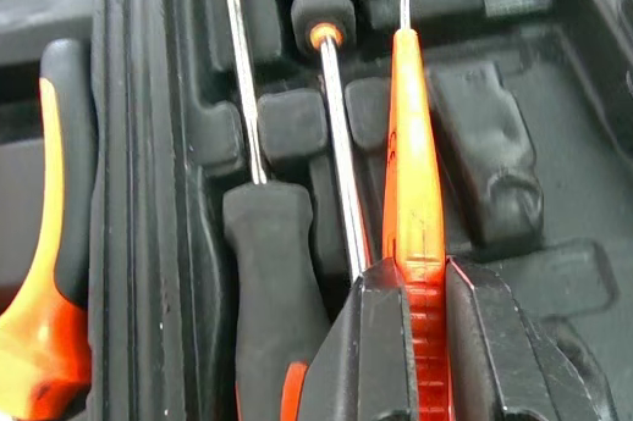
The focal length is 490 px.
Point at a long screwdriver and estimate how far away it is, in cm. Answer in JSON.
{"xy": [282, 321], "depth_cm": 10.6}
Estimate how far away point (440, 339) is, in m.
0.096
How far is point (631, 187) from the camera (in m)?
0.130
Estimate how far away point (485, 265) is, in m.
0.128
